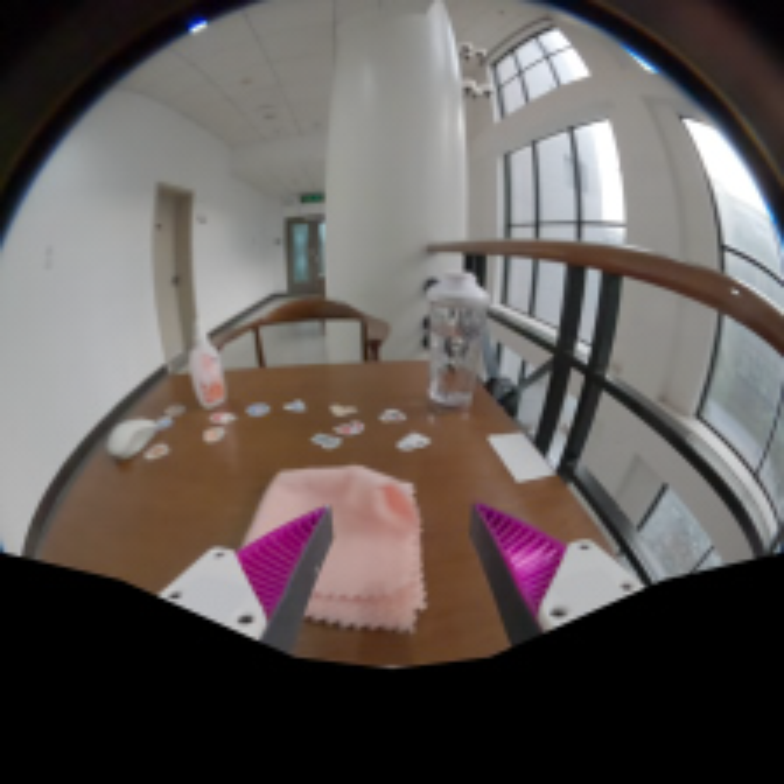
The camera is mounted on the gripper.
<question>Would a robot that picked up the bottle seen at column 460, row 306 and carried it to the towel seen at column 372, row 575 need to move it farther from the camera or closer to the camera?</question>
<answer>closer</answer>
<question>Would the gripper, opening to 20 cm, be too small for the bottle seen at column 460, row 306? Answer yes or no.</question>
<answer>no</answer>
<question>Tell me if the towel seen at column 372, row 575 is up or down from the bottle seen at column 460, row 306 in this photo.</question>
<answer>down</answer>
